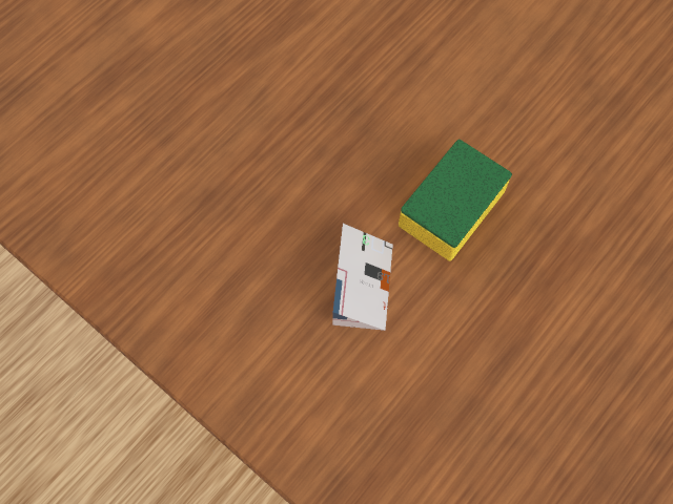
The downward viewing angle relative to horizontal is 67 degrees.
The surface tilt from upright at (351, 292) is 53 degrees.
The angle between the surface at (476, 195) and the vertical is 90 degrees.
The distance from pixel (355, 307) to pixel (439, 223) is 0.106 metres.
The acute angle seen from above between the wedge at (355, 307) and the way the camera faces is 5 degrees.
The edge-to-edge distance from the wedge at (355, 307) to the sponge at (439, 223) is 0.018 metres.
